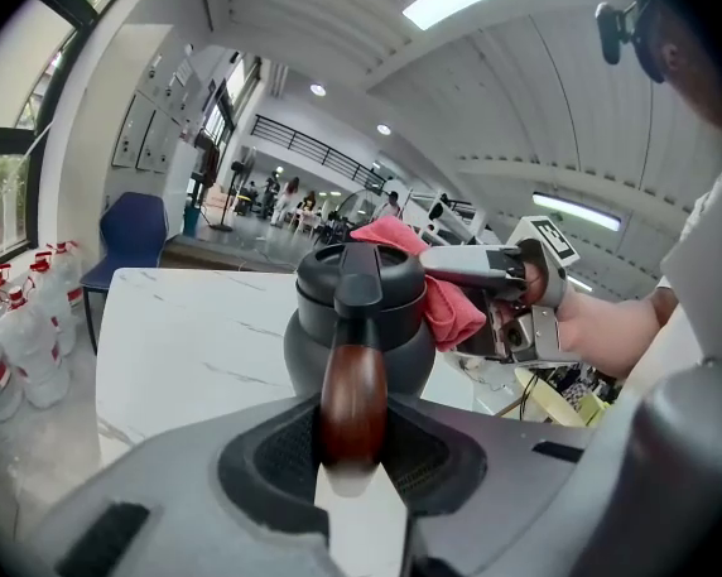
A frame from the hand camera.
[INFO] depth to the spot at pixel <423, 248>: 6.9 inches
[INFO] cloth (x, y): <437, 294>
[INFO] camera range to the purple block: No purple block in view
